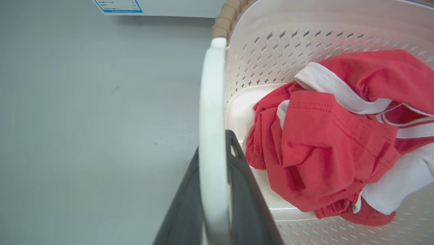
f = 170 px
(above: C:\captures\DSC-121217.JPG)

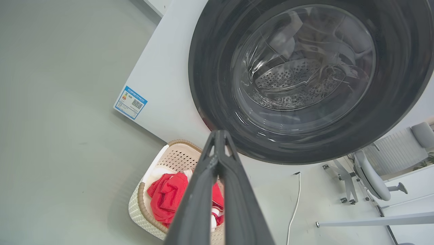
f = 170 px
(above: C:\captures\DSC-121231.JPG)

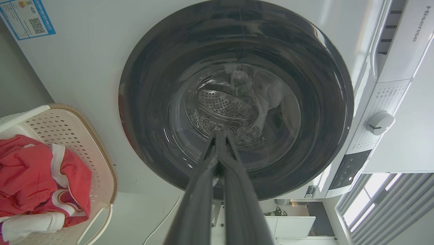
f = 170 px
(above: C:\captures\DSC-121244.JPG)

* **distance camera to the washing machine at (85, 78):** 350 mm
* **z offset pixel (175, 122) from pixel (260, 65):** 98 mm
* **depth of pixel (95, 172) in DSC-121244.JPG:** 433 mm
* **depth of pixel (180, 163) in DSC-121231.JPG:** 535 mm
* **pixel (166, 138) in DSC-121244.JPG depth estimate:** 402 mm
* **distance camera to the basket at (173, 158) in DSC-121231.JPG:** 517 mm
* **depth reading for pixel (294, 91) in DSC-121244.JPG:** 314 mm
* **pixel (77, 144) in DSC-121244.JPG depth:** 389 mm
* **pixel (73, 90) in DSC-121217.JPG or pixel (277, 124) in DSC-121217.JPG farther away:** Pixel (73, 90) in DSC-121217.JPG
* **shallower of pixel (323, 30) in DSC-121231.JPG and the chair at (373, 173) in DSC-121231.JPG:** Pixel (323, 30) in DSC-121231.JPG
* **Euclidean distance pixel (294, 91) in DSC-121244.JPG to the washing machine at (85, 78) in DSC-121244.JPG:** 440 mm
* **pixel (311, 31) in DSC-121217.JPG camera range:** 163 mm
